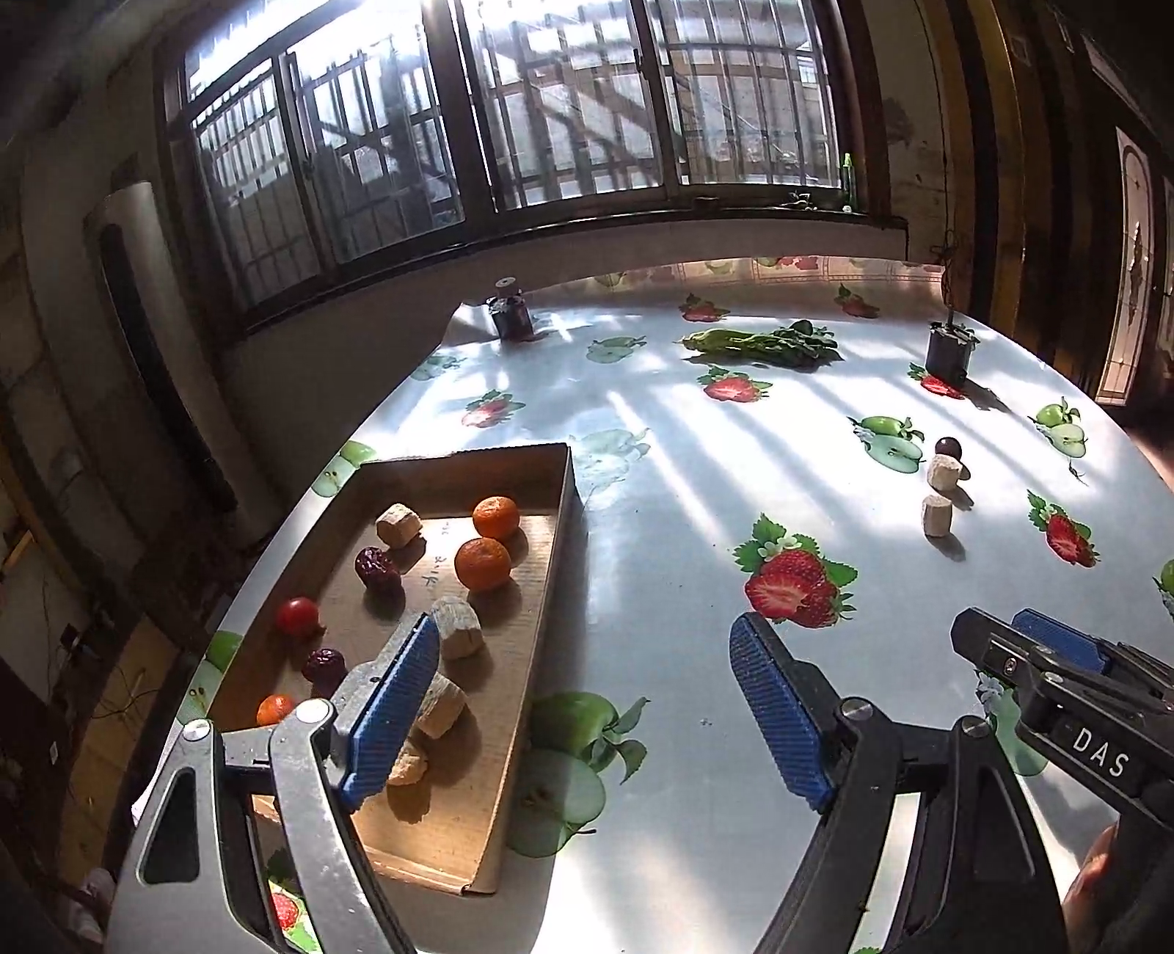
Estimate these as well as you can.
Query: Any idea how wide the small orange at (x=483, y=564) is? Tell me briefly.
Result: Looks like 3.5cm.
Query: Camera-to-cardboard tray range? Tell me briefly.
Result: Close to 16.3cm.
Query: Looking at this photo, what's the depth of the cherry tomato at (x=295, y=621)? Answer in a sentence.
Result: The cherry tomato at (x=295, y=621) sits about 25.7cm away.
